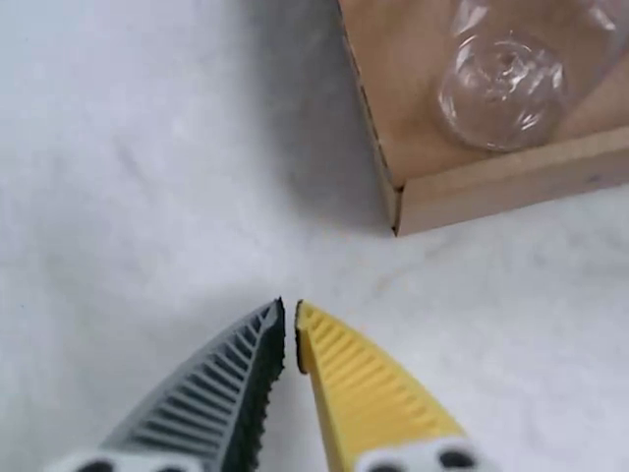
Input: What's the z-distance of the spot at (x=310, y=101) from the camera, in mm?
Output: 186 mm.
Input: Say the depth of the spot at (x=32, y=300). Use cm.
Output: 18.5 cm.
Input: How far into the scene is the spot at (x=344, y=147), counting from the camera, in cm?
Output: 17.9 cm.
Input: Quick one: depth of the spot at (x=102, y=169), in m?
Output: 0.195 m.
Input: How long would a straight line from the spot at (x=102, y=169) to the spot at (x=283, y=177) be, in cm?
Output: 8.1 cm.
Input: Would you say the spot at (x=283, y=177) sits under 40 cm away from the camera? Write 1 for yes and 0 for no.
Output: 1
